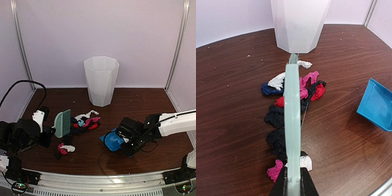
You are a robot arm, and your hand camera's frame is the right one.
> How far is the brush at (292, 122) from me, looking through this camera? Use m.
The depth is 0.085 metres.
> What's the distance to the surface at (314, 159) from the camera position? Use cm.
Depth: 27.6 centimetres.
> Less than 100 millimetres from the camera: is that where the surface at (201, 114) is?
nope
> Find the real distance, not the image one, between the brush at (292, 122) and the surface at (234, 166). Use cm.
Just about 24.6 centimetres.
